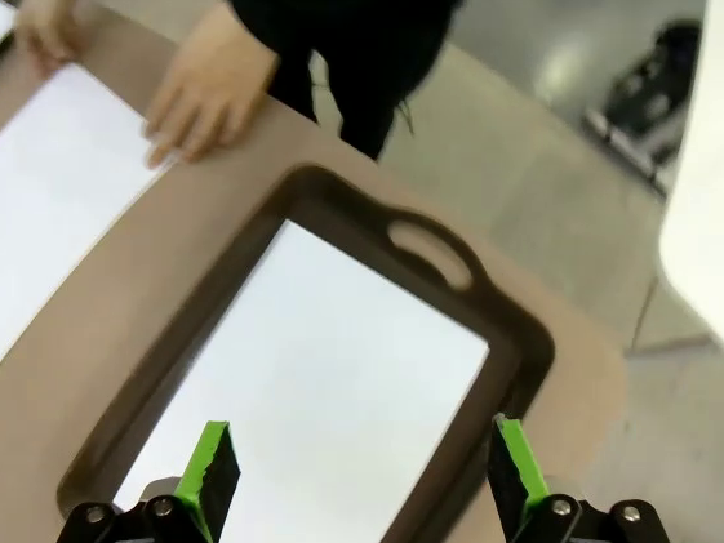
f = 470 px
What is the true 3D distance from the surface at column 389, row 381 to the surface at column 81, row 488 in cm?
30.4 cm
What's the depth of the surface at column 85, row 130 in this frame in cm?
44.4 cm
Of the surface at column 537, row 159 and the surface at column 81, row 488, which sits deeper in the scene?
The surface at column 537, row 159
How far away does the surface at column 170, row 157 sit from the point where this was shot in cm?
43.1 cm
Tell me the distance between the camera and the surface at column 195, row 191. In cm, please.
42.2 cm
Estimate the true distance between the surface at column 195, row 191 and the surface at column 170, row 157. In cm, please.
5.0 cm
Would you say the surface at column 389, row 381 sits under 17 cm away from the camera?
No
